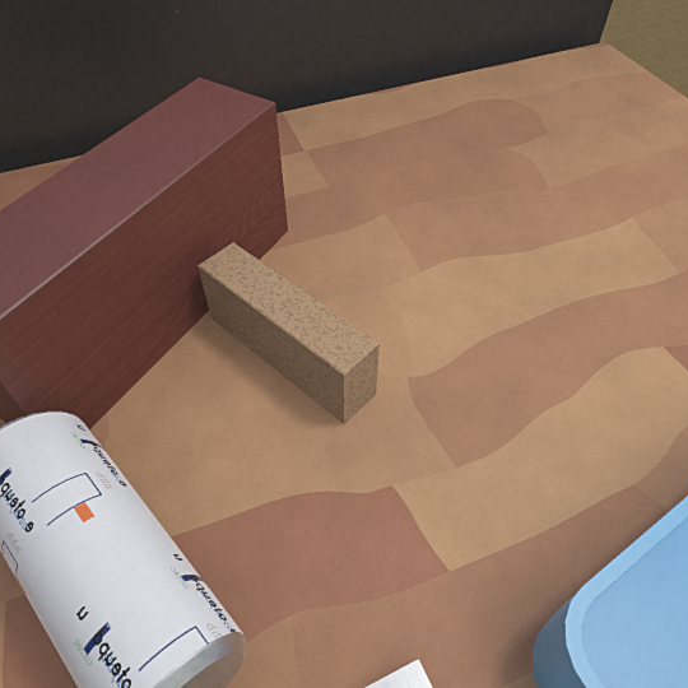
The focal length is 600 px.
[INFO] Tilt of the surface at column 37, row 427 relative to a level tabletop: 23°
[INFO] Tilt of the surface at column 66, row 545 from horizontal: 8°
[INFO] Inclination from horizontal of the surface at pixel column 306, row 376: 90°
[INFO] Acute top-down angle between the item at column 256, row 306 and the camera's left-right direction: 43°
